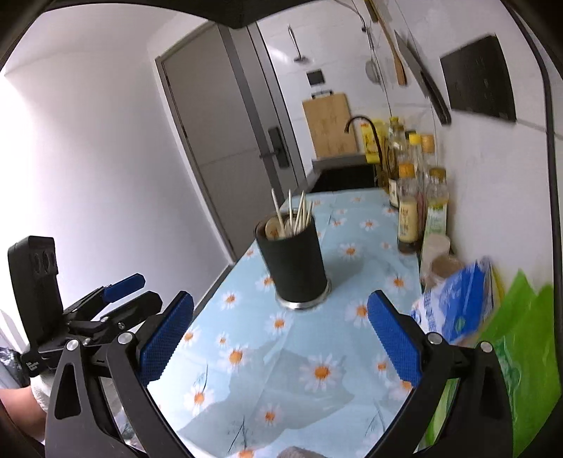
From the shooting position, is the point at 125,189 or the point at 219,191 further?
the point at 219,191

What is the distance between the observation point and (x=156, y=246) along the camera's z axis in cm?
143.2

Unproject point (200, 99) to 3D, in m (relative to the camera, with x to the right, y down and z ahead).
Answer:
(-0.580, -0.996, 1.301)

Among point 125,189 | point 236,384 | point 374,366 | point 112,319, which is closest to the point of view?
point 112,319

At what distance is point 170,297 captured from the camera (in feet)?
4.977

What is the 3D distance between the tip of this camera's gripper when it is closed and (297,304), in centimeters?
29.1

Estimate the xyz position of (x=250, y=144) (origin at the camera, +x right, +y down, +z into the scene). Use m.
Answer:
(-0.195, -0.615, 1.397)

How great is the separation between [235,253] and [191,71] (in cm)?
167.8

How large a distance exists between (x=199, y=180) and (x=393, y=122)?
1533 mm

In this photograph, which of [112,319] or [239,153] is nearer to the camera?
[112,319]

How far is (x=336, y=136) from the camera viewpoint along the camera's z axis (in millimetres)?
1132

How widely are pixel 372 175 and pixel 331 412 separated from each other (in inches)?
45.53

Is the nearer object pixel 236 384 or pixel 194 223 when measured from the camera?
pixel 236 384

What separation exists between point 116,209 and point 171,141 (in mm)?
741

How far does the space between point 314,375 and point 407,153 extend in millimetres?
542

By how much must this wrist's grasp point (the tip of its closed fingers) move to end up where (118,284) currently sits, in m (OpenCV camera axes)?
(-0.188, 0.022, 0.066)

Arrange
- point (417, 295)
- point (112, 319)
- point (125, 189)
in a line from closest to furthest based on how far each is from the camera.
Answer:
point (112, 319), point (417, 295), point (125, 189)

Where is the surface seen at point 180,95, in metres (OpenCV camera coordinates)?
(-0.773, -1.085, 1.317)

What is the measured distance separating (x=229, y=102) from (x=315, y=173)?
0.780m

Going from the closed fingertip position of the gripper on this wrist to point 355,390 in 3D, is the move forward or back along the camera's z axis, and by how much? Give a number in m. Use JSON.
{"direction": "forward", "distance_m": 0.103}

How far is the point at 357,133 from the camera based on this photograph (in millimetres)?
1080

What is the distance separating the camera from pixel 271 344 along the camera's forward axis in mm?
348

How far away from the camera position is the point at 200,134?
147.1 cm

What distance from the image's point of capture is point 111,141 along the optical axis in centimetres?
104.1

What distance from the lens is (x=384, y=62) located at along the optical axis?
0.634 metres

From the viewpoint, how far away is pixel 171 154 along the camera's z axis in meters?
1.532

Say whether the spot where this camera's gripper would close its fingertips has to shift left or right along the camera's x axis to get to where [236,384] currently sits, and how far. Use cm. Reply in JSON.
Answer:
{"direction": "left", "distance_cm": 7.1}
